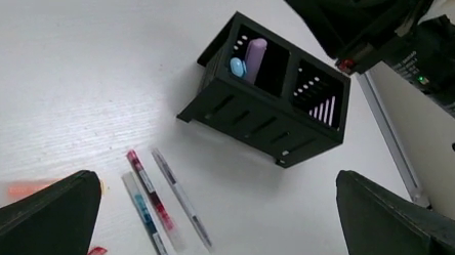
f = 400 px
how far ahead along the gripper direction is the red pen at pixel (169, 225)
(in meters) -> About 0.146 meters
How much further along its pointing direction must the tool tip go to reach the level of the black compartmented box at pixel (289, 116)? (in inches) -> About 9.4 inches
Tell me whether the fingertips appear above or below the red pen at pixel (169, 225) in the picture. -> Above
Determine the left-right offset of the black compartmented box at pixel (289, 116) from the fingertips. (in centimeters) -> Right: 7.5 centimeters
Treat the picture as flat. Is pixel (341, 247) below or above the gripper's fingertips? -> Below
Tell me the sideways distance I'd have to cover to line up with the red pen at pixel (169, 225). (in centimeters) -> Left: 7.2 centimeters
